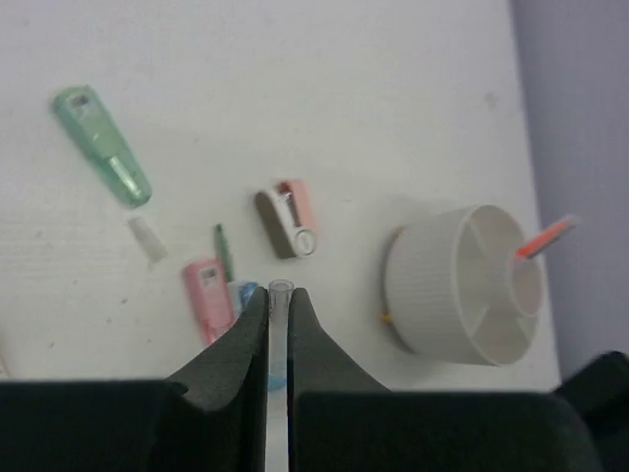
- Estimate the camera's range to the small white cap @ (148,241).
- 0.321 m
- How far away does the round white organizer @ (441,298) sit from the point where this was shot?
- 0.391 m
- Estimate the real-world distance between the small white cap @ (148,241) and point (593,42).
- 0.716 m
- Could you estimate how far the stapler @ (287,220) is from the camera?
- 0.369 m
